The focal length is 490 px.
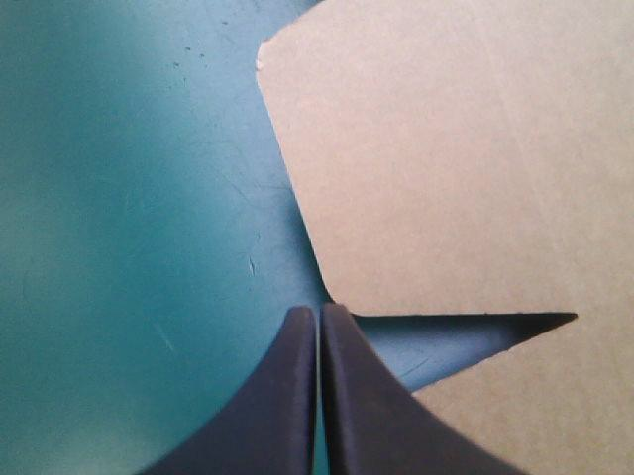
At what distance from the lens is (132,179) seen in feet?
0.91

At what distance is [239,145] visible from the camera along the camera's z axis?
0.938ft

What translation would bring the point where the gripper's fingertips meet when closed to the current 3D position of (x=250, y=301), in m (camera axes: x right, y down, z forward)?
(-0.034, 0.014, 0.132)

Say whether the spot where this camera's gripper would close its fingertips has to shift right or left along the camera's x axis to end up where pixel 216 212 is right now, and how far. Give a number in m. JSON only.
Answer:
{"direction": "left", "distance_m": 0.055}

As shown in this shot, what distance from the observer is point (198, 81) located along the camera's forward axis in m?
0.30

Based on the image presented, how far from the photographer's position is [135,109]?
295 mm

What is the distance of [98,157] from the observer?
0.28m

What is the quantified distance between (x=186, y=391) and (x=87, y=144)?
152mm

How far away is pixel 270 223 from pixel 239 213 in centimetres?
1.9

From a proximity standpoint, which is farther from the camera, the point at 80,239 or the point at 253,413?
the point at 80,239

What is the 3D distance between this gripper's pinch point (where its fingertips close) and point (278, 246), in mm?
145

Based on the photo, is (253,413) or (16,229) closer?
(253,413)

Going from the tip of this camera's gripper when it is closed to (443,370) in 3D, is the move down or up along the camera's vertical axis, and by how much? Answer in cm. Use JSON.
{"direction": "down", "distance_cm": 4.5}

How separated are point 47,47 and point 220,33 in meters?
0.11

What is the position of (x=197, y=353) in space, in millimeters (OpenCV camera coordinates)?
(-57, 69, 243)

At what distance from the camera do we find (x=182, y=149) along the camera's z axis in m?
0.28

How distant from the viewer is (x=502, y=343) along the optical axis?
0.24 m

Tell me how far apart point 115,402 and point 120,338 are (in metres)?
0.03

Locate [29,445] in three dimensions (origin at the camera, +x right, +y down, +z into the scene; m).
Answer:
(-0.131, 0.107, 0.228)

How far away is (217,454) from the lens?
0.06m

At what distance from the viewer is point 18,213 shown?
0.27 meters

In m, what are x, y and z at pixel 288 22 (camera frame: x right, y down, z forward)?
(-0.016, -0.124, 0.318)

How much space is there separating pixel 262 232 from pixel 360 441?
205mm

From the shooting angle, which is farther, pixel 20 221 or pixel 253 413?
pixel 20 221
